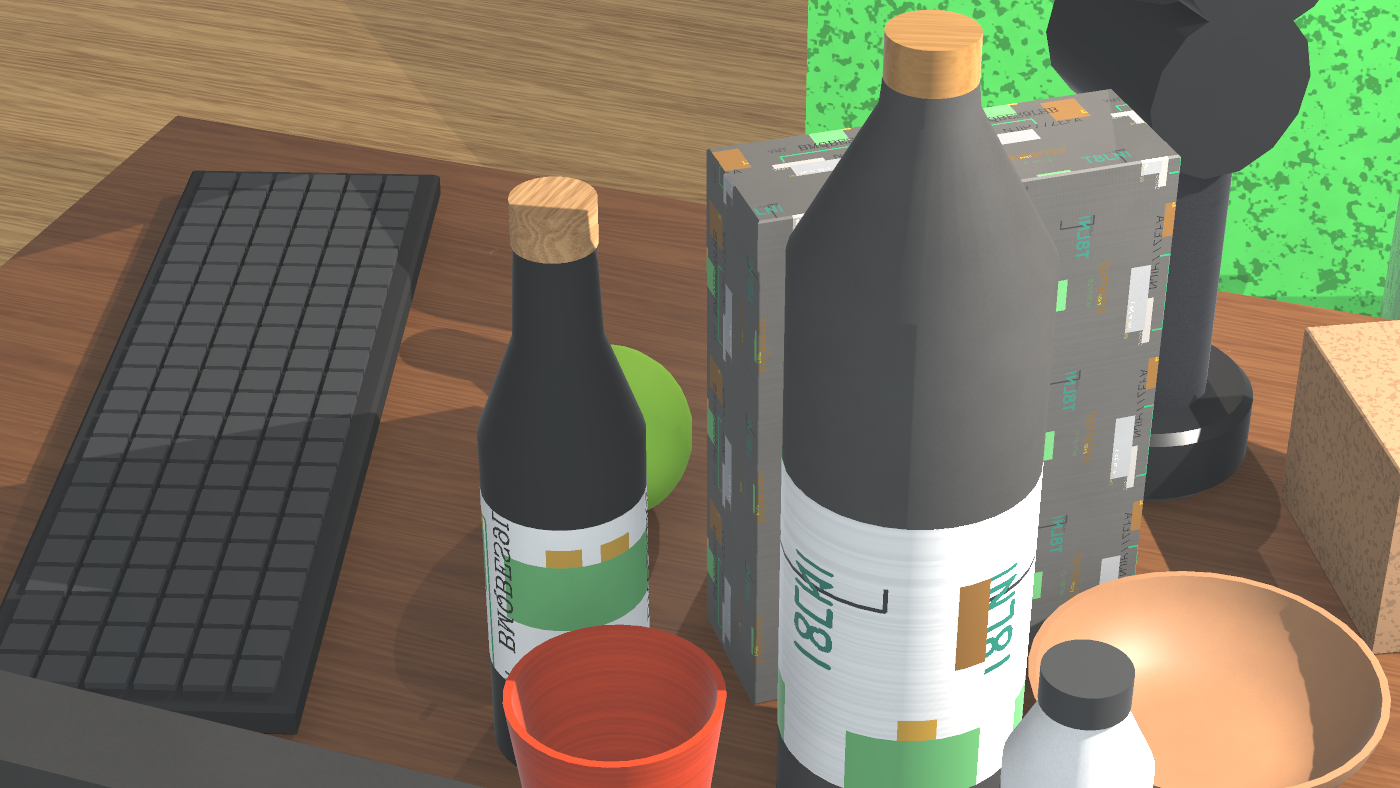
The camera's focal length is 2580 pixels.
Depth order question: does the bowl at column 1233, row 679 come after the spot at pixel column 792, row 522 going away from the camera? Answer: yes
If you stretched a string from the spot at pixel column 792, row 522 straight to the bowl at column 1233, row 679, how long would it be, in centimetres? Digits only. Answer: 23.5
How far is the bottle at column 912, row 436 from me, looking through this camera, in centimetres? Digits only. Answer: 81.5
